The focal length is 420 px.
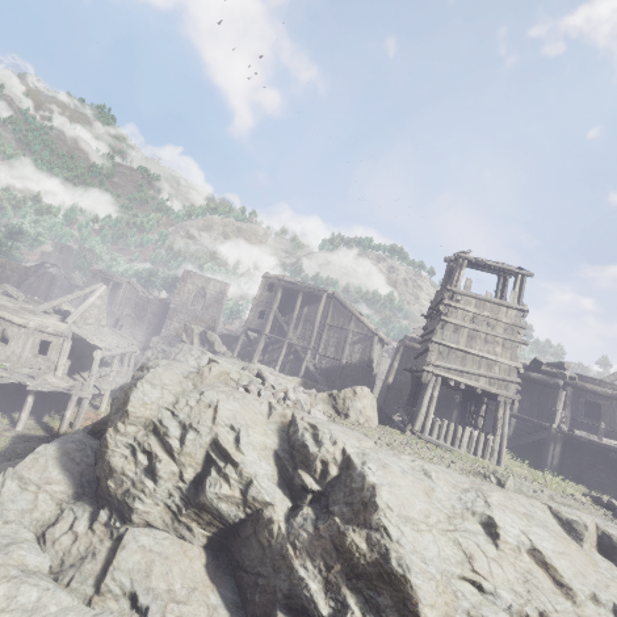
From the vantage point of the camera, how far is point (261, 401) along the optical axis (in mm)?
13979

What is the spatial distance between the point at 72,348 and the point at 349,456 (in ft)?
71.7

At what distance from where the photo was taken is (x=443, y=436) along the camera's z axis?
60.1 feet

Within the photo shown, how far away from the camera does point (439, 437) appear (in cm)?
1832

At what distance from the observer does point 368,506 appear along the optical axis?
10.1m

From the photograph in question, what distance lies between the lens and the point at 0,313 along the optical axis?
23.9m

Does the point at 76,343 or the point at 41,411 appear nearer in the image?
the point at 41,411

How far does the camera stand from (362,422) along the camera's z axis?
1733 cm

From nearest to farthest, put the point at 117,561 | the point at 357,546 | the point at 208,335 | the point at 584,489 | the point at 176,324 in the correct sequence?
the point at 357,546 < the point at 117,561 < the point at 584,489 < the point at 208,335 < the point at 176,324

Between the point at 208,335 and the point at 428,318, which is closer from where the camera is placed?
the point at 428,318

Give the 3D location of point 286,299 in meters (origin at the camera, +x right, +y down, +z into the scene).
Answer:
(-2.32, -0.93, 42.42)

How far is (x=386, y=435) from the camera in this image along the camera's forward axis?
53.6 ft

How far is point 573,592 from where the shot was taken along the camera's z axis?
34.0ft

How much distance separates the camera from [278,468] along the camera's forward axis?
1207cm

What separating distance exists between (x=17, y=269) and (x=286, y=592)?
51236mm

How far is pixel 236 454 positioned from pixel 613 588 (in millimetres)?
9531

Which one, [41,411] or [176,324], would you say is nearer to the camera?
[41,411]

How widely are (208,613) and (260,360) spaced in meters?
31.6

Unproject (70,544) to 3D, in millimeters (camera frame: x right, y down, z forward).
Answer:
(-6363, 6232, 11245)

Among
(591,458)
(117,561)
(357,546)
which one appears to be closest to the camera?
(357,546)

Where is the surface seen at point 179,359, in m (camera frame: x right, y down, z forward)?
(-11.22, 4.31, 35.80)

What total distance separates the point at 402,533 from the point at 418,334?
21.8 metres

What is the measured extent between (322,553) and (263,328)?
30.9m
